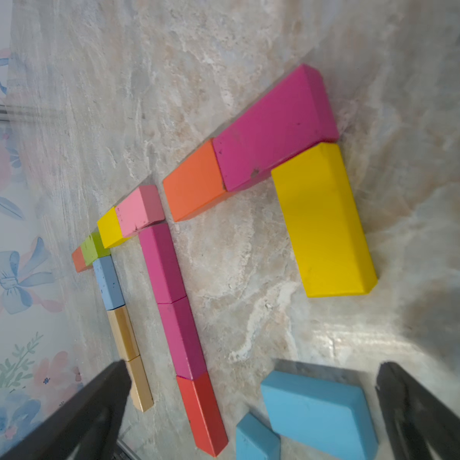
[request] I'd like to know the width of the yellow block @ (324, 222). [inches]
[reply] Probably around 1.2 in.
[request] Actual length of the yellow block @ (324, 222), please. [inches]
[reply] It's 2.3 in long.
